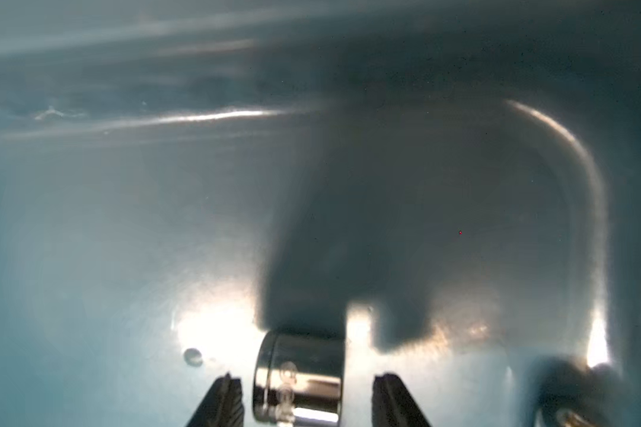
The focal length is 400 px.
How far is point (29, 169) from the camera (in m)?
0.106
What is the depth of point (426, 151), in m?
0.092
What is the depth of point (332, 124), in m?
0.093
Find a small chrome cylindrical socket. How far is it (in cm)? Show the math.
Position in the image: (299, 371)
Edges: (256, 419), (339, 422)
Apparent span = sqrt((339 - 256)**2 + (422 - 419)**2) = 83 px
True span ~ 2.1 cm
Depth = focal length * true span / apparent span = 400 * 2.1 / 83 = 10.1 cm
